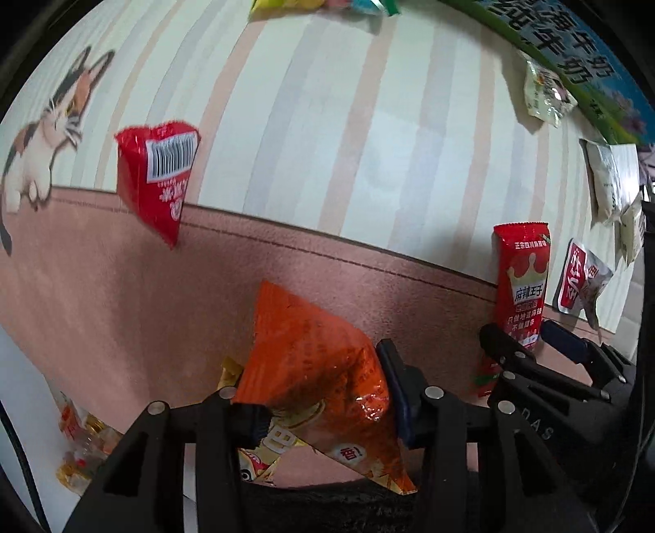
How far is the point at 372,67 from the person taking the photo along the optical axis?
12.1 centimetres

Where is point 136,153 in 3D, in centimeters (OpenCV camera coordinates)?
(-9.9, -6.3, 9.0)

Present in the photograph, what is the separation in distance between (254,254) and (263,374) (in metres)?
0.088

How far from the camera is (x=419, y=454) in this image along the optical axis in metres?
0.206

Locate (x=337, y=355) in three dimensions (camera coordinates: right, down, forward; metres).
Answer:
(0.003, 0.026, 0.080)

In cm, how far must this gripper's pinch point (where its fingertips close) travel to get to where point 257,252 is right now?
6.7

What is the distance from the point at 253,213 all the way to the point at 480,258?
0.511 feet

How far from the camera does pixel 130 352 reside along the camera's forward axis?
15.6cm

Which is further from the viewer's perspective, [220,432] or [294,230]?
[294,230]

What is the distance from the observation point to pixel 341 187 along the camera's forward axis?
141 mm

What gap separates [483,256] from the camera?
15.7 cm

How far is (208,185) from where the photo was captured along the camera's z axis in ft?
0.440

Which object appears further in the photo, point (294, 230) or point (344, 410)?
point (294, 230)

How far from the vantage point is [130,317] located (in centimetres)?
14.9

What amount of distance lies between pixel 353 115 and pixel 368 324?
5.21 inches

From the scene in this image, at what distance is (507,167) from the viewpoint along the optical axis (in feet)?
0.463

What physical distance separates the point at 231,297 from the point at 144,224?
81 mm

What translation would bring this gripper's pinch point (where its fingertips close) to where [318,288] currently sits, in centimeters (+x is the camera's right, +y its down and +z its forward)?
(-0.6, -2.8, 2.4)

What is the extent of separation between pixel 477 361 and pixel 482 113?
19.9cm

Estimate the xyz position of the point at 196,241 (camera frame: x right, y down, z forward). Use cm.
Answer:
(-8.2, -2.2, 14.2)

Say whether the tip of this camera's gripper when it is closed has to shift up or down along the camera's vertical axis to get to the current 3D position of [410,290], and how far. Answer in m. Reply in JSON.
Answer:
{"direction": "up", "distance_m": 0.026}

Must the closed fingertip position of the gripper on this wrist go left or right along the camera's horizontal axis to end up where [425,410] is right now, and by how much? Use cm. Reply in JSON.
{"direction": "right", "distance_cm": 3.2}

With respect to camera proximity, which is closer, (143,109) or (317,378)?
(317,378)

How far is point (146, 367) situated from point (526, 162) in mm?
353

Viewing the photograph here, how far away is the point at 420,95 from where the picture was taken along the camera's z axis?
0.416 feet
